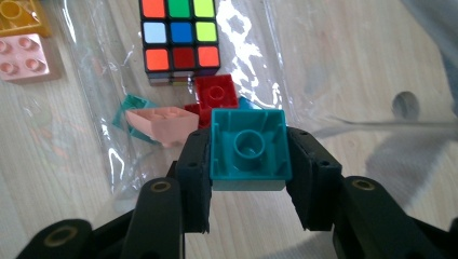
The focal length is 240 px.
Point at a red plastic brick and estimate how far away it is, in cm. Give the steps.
Location: (216, 94)
Edge pixels: (189, 110), (232, 82)
Apparent span = √((232 − 189)² + (110 − 82)²) = 51 px
Physical span ≈ 4.5 cm
Distance from the camera = focal length × physical span ÷ apparent span = 240 × 4.5 ÷ 51 = 21.2 cm
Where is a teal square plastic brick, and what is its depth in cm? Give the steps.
Location: (248, 147)
Edge pixels: (250, 108), (250, 190)
Apparent span = 190 − 108 = 82 px
Physical span ≈ 3.3 cm
Distance from the camera = focal length × physical span ÷ apparent span = 240 × 3.3 ÷ 82 = 9.7 cm
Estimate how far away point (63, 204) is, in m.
0.200
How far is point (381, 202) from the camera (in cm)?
6.0
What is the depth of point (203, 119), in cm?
20.1
